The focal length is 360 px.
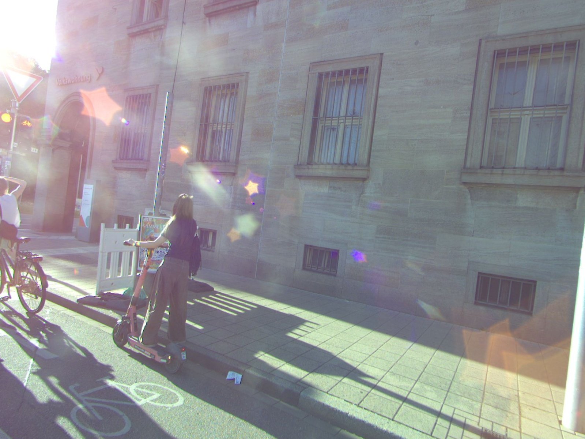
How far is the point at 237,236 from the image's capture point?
871 centimetres

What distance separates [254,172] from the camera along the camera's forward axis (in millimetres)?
8607

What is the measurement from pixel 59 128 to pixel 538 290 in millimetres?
15608

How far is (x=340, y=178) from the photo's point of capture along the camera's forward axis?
7401 millimetres

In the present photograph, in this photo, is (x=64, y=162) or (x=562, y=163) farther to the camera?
(x=64, y=162)

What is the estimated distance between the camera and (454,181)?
6365 millimetres

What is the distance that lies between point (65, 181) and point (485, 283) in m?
14.7

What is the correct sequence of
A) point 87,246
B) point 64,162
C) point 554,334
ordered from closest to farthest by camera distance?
point 554,334, point 87,246, point 64,162

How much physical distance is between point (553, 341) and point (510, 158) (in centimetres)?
291

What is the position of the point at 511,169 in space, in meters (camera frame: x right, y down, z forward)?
(3.60, -0.79, 6.00)

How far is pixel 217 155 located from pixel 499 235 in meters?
6.84

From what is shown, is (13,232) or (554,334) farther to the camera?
(554,334)

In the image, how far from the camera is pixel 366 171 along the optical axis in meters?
7.11

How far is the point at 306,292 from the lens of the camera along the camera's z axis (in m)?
7.51

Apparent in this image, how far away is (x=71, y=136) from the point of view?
14052 millimetres

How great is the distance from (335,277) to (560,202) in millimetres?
3935

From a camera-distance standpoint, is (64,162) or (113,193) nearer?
(113,193)

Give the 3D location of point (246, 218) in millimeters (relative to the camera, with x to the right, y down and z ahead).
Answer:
(-1100, -29, 8632)

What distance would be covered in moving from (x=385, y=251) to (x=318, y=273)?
151cm

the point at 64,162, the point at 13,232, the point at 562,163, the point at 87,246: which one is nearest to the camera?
the point at 13,232

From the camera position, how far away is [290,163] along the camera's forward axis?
26.6 ft

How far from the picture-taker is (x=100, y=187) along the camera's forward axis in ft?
38.1

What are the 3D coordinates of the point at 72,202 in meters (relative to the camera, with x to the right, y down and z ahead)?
(-8.90, -0.65, 14.53)
